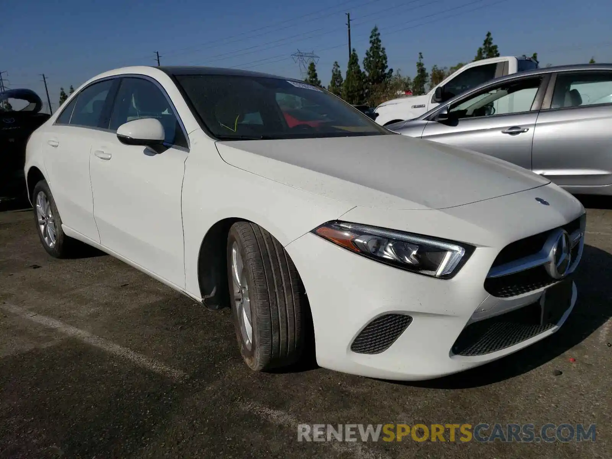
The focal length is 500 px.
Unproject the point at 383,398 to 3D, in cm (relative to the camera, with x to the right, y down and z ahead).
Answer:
(32, 71, 210)

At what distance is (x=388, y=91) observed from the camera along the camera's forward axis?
4050 cm

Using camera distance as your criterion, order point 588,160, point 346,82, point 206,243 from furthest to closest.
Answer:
point 346,82, point 588,160, point 206,243

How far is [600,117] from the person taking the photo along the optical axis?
4797mm

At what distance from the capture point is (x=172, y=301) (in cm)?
323

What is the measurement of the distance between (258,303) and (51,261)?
2.94m

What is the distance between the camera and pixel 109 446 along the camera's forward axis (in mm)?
1838

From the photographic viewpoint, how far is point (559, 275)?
6.79ft

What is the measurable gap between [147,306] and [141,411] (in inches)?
47.0

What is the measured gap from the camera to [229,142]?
247 centimetres

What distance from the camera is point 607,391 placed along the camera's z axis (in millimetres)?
2098

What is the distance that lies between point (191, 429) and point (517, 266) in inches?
54.5

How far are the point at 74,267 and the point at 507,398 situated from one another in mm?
3338

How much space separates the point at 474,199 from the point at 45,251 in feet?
13.0

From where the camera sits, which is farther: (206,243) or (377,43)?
(377,43)

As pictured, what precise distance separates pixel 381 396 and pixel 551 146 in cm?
387

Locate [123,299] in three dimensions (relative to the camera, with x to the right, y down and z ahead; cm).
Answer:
(-120, 46, 331)

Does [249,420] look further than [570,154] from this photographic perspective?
No

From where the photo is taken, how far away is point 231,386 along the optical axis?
2205mm

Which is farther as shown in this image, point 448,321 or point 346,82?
point 346,82

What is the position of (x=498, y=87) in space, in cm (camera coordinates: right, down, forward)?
(213, -157, 559)

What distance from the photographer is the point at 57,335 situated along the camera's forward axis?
2816 mm

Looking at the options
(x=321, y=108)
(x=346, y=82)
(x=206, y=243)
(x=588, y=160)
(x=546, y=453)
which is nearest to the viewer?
(x=546, y=453)
